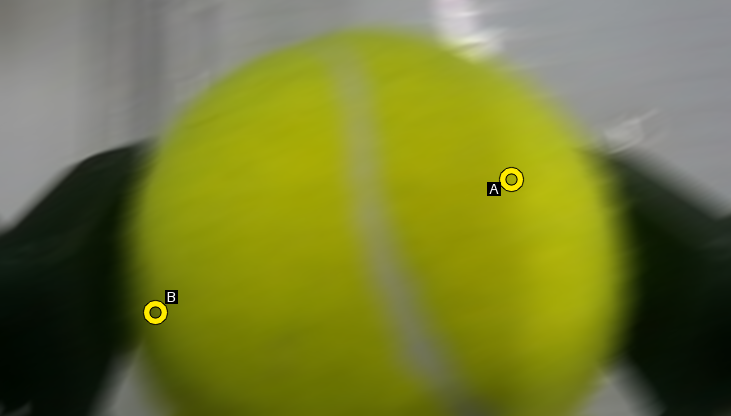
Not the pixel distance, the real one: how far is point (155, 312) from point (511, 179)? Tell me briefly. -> Straight line: 1.8 inches.
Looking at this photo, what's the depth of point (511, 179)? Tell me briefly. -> Around 2.7 inches.
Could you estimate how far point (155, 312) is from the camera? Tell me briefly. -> Estimated at 2.8 inches.
